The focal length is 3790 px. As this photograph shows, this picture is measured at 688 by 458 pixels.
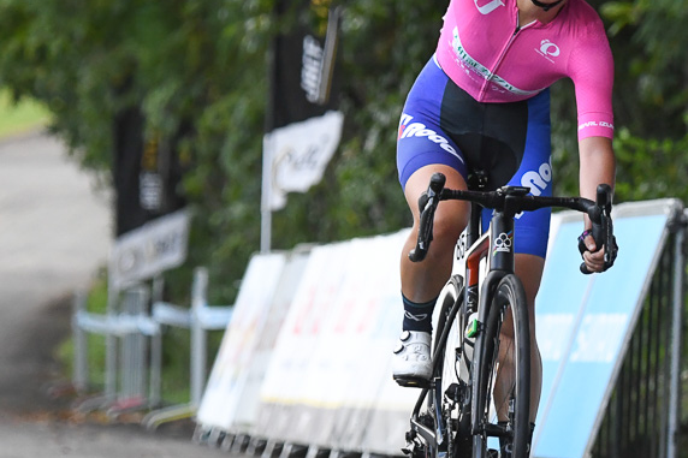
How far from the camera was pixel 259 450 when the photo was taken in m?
32.0

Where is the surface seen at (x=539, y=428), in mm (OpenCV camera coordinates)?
(1032, 1054, 20016)

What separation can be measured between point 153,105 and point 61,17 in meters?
2.61

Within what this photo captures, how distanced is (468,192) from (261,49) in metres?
30.8

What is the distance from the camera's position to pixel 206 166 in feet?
175

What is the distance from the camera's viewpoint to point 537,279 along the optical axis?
12.4 m

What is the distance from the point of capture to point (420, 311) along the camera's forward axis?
1300cm

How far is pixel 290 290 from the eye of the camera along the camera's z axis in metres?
31.1

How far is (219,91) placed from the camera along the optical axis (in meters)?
49.9

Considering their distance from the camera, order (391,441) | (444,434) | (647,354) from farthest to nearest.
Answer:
(391,441)
(647,354)
(444,434)

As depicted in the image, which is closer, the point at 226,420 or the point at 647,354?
the point at 647,354

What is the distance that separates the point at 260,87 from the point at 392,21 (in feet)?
28.3

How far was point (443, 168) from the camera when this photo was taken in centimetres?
1251

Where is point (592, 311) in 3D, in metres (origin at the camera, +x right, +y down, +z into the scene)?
(1.31, 0.44, 19.98)

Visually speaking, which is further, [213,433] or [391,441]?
[213,433]

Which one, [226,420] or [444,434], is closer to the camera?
[444,434]

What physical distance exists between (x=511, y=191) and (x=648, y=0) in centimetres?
1498

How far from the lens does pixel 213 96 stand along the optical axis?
167 ft

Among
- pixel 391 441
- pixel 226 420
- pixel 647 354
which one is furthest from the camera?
pixel 226 420

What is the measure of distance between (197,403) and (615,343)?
20.2 m

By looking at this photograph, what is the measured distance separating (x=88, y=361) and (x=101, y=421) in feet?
59.8

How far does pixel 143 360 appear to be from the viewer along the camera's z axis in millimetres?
47964

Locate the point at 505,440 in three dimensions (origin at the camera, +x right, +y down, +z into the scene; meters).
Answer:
(0.49, 0.64, 11.49)
